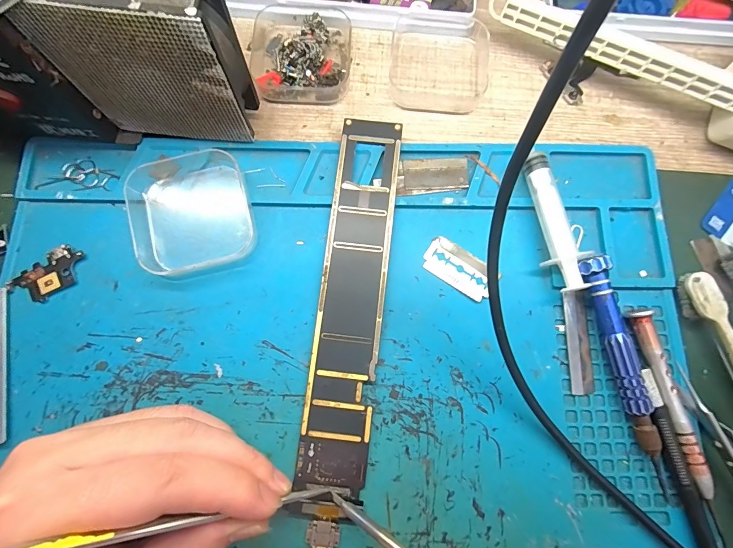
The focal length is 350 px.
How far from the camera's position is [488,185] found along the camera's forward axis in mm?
211

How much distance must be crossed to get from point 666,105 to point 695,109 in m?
0.02

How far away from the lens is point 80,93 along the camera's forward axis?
177 mm

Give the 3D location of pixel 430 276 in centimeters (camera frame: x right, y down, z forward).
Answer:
(3.7, 0.1, 20.2)

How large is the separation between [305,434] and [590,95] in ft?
0.91

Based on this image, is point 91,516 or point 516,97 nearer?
point 91,516

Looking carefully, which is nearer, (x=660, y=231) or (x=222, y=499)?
(x=222, y=499)

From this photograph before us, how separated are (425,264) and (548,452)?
11.7cm

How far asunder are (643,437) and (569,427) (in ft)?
0.11

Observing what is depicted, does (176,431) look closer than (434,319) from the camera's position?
Yes

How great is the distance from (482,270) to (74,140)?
25.0 cm

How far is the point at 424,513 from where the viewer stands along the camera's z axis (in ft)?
0.58

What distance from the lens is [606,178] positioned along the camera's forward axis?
0.711ft

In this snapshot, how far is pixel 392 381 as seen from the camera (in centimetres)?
19.1

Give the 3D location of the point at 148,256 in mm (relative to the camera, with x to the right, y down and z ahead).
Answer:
(-121, -10, 196)

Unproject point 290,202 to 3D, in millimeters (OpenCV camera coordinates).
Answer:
(-45, -42, 209)

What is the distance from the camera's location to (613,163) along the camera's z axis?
218 millimetres

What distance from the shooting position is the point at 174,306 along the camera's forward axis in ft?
0.65

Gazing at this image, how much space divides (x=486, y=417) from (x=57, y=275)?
24.7 centimetres

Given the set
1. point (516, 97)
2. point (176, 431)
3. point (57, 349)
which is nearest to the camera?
point (176, 431)

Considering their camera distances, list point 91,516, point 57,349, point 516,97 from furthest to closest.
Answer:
point 516,97
point 57,349
point 91,516

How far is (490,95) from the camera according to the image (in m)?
0.23

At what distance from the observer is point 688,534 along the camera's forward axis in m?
0.17
